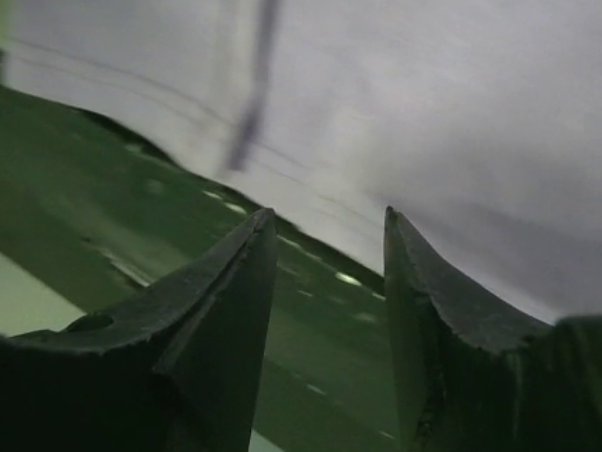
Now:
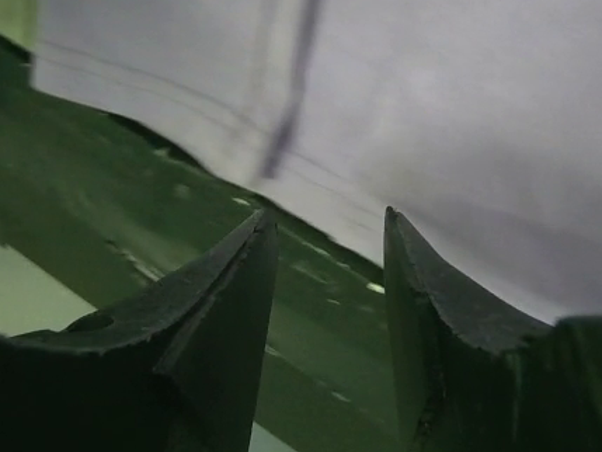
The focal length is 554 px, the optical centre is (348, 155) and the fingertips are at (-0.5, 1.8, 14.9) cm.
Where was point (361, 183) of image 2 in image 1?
[326, 172]
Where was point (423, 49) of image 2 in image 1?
[379, 37]
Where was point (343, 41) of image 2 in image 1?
[303, 32]
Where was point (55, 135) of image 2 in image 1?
[29, 133]
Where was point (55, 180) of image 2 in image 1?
[32, 179]
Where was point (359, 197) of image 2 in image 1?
[325, 186]
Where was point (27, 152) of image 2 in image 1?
[4, 152]
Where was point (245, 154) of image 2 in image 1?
[212, 146]
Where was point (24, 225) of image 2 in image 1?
[4, 225]
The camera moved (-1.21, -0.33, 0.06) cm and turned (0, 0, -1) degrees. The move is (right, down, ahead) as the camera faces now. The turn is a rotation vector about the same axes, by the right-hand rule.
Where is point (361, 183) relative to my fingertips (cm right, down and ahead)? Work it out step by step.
Same point in image 1: (326, 172)
Lens distortion: small
Corrected for the turn = (326, 172) rotated by (0, 0, 1) degrees = (326, 172)
Disparity in x = 326 - 361 = -35 px
Pixels from centre = 326 - 348 = -22 px
Depth = (focal length * move right - pixels from centre * move ahead) / disparity = (554 * (-1.21) - (-22) * 0.06) / (-35) = (-670.34 - (-1.32)) / (-35) = -669.02 / (-35) = 19.1 cm
Right of the camera = (x - centre x) * depth / focal length = (361 - 348) * 19.1 / 554 = 0.4 cm
Down from the camera = (y - centre y) * depth / focal length = (183 - 155) * 19.1 / 554 = 1.0 cm
From the fingertips = (right, down, depth) - fingertips = (0.4, 1.0, 19.1) - (-0.5, 1.8, 14.9) = (0.9, -0.8, 4.2) cm
If I closed now, would that point be between the fingertips? no
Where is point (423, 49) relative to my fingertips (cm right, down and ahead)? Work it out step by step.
Same point in image 1: (379, 37)
Lens distortion: small
Corrected for the turn = (379, 37) rotated by (0, 0, 1) degrees = (381, 38)
Disparity in x = 381 - 423 = -42 px
Pixels from centre = 381 - 348 = 33 px
Depth = (focal length * move right - pixels from centre * move ahead) / disparity = (554 * (-1.21) - 33 * 0.06) / (-42) = (-670.34 - 1.98) / (-42) = -672.32 / (-42) = 16.0 cm
Right of the camera = (x - centre x) * depth / focal length = (423 - 348) * 16.0 / 554 = 2.2 cm
Down from the camera = (y - centre y) * depth / focal length = (49 - 155) * 16.0 / 554 = -3.1 cm
From the fingertips = (right, down, depth) - fingertips = (2.2, -3.1, 16.0) - (-0.5, 1.8, 14.9) = (2.7, -4.9, 1.1) cm
If I closed now, would that point be between the fingertips? no
